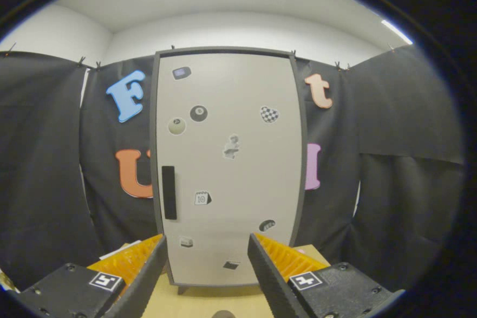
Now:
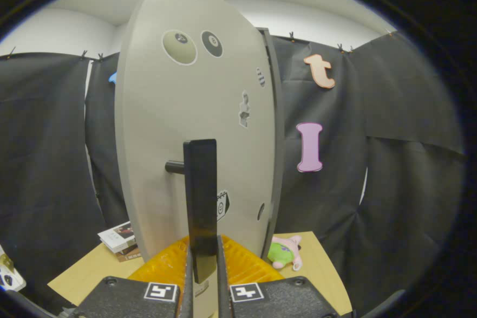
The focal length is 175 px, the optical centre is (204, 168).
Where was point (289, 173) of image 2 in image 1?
hidden
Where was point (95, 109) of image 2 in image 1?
[90, 123]
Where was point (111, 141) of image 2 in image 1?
[106, 157]
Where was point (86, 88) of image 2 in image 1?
[81, 98]
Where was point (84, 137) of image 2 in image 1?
[80, 151]
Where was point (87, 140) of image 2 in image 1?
[82, 155]
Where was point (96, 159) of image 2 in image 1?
[91, 173]
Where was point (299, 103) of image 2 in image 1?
hidden
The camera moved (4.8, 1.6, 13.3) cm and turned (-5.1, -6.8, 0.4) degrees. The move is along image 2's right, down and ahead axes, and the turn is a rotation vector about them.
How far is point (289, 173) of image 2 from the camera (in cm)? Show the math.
Match in image 1: hidden, so can't triangulate
Depth by eye: about 85.3 cm
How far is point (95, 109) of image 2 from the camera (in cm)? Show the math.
Match in image 1: (90, 123)
Lens distortion: too large to triangulate
Depth by eye: about 93.4 cm
